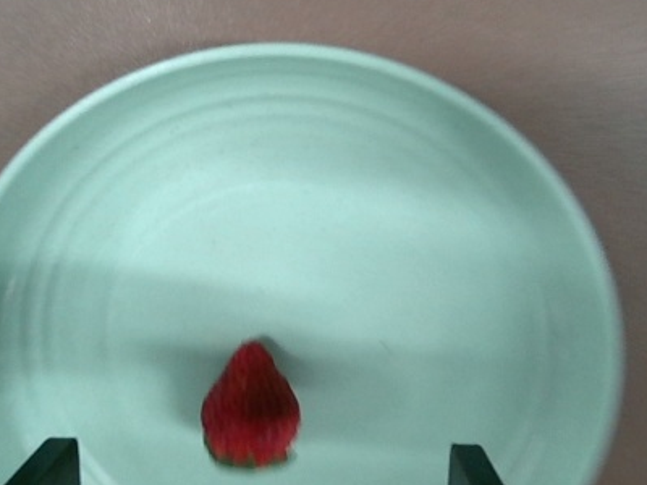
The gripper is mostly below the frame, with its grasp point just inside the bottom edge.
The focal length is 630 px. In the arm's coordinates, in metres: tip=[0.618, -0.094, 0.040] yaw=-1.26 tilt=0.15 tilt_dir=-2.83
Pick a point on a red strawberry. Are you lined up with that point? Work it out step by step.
Red strawberry: pixel (251, 408)
Where the gripper would land: (269, 432)
Gap right in the image ≈ -0.005 m
Gap up in the image ≈ 0.006 m
Image right, in the arm's axes = (cos(yaw), sin(yaw)) = (cos(-1.26), sin(-1.26)) = (0.306, -0.952)
Image up, in the arm's axes = (-sin(yaw), cos(yaw)) = (0.952, 0.306)
Move = gap right × image right + gap up × image up = -0.005 × (0.306, -0.952) + 0.006 × (0.952, 0.306) = (0.004, 0.007) m
Target = tip + move = (0.618, -0.094) + (0.004, 0.007) = (0.622, -0.087) m
Length of the move = √(0.004² + 0.007²) = 0.008 m
Lined up (within 0.02 m)? 0.008 < 0.02, so yes
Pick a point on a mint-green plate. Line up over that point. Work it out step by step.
Mint-green plate: pixel (319, 201)
Where the gripper would land: (269, 432)
Gap right in the image ≈ 0.017 m
Gap up in the image ≈ 0.065 m
Image right, in the arm's axes = (cos(yaw), sin(yaw)) = (cos(-1.26), sin(-1.26)) = (0.306, -0.952)
Image up, in the arm's axes = (-sin(yaw), cos(yaw)) = (0.952, 0.306)
Move = gap right × image right + gap up × image up = 0.017 × (0.306, -0.952) + 0.065 × (0.952, 0.306) = (0.067, 0.004) m
Target = tip + move = (0.618, -0.094) + (0.067, 0.004) = (0.685, -0.090) m
Length of the move = √(0.067² + 0.004²) = 0.067 m
Lined up before moving (within 0.02 m)? 0.067 ≥ 0.02, so no
